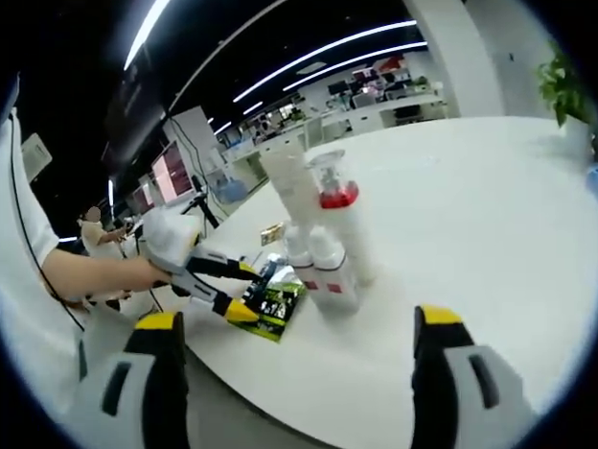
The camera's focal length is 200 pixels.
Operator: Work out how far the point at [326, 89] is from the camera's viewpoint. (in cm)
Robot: 446.0 cm
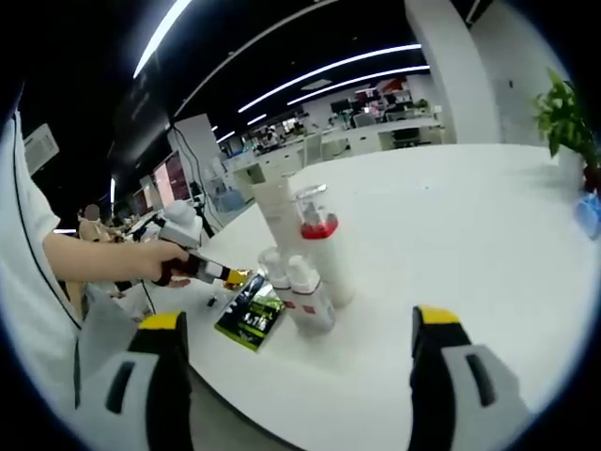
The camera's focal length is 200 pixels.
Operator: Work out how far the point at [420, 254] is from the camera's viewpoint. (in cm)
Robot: 28.0 cm
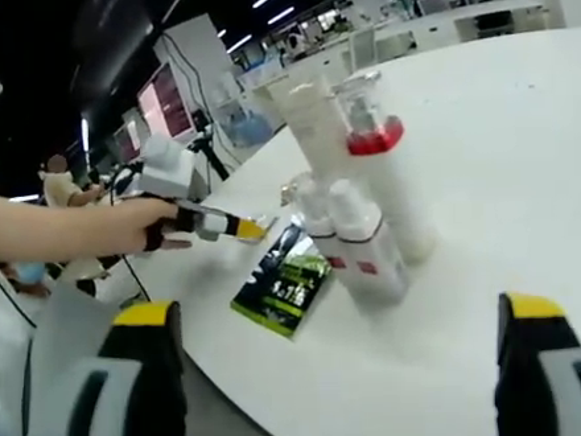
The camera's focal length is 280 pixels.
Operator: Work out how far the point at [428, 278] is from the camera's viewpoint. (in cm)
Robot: 21.4 cm
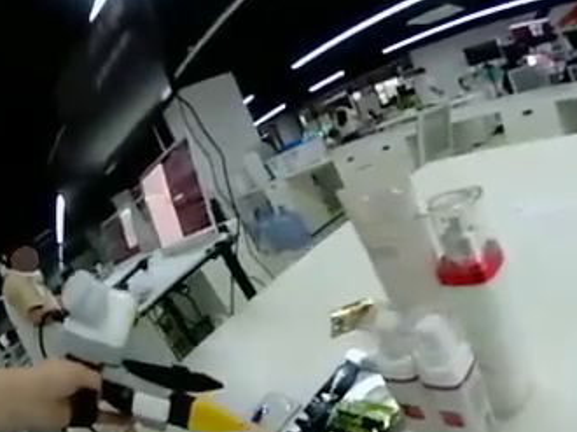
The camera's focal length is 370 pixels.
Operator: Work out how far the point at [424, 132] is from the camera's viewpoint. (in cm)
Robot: 187.6 cm
